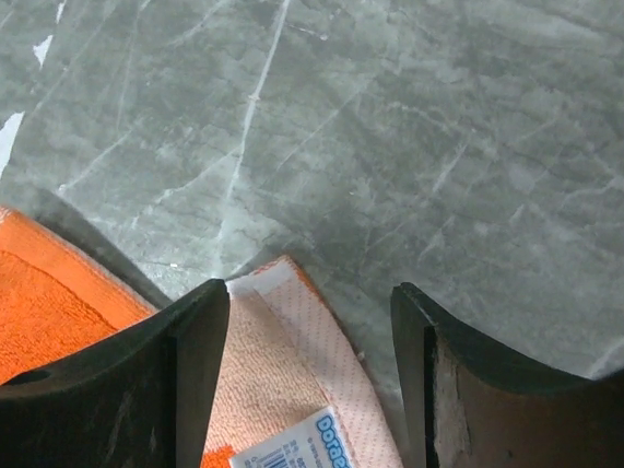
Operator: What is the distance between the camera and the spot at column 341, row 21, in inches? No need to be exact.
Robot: 6
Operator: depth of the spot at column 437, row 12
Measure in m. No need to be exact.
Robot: 0.14
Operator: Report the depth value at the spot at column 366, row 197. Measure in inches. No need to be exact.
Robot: 6
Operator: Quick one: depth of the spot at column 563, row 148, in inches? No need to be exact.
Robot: 5
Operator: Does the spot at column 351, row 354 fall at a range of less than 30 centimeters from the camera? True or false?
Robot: True.
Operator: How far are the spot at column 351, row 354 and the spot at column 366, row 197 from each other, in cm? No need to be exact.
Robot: 5
